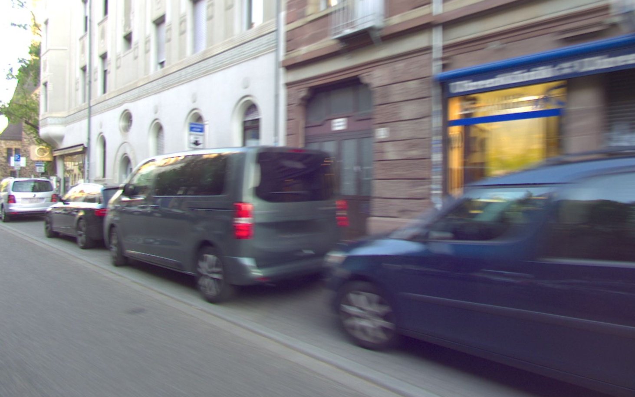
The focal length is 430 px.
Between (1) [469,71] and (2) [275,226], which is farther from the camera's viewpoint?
(1) [469,71]

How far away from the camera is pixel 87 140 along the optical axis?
21.9 meters

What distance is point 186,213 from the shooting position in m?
5.66

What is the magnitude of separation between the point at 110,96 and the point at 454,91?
17.1 m

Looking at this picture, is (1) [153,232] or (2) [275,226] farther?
(1) [153,232]

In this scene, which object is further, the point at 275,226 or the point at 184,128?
the point at 184,128

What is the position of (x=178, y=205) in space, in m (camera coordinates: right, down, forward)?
(-1.85, 0.08, 5.78)

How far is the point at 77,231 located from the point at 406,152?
7.44m

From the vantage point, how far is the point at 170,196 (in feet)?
19.6

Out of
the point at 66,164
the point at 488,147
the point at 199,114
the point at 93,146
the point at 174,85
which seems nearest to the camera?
the point at 488,147

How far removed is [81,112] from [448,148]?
21291 mm

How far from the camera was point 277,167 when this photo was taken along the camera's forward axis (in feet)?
17.3

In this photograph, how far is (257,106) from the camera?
11.9 m

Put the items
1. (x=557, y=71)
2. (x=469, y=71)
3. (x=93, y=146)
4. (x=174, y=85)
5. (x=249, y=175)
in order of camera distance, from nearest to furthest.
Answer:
(x=249, y=175), (x=557, y=71), (x=469, y=71), (x=174, y=85), (x=93, y=146)

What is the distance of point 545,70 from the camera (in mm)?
6074

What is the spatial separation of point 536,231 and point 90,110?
76.0 ft

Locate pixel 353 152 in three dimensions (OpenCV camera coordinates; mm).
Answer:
(769, -938, 9093)

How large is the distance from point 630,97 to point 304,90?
6.24 meters

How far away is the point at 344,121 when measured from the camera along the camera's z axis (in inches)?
365

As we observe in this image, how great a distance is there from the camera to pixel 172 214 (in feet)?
19.3

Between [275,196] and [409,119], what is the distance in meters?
3.74

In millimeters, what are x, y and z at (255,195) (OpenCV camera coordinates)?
(-694, -35, 4874)

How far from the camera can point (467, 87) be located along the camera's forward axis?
6892mm
